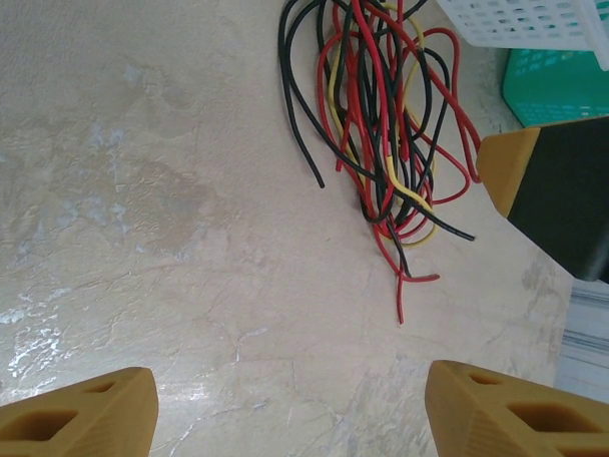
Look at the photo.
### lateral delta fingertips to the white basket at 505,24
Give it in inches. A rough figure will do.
6 in right

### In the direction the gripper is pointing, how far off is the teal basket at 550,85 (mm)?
314 mm

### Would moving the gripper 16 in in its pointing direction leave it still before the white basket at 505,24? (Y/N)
N

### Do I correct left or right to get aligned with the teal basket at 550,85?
Right

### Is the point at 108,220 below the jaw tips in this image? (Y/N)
N

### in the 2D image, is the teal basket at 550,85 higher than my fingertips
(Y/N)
Y

